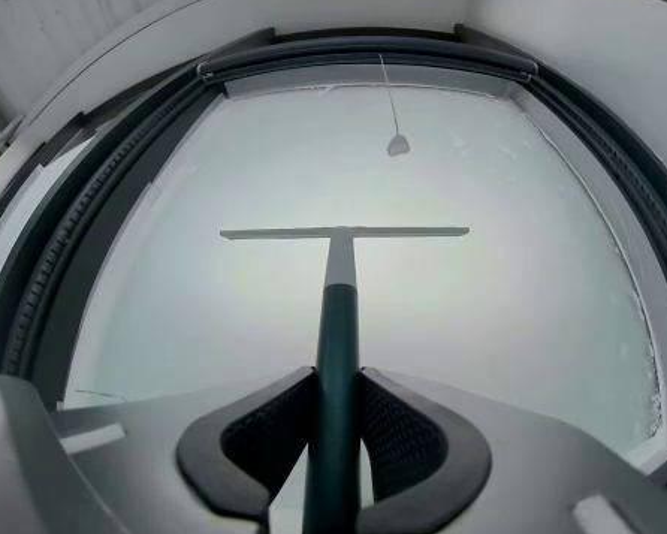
> Tell me if point column 320, row 99 is nearer to the camera than 100 centimeters.
yes
> How far is point column 398, row 65 from where the picture was taken?
approximately 39.2 centimeters
> From the camera's point of view, which is nearer: point column 305, row 115 or point column 316, row 341?
point column 316, row 341
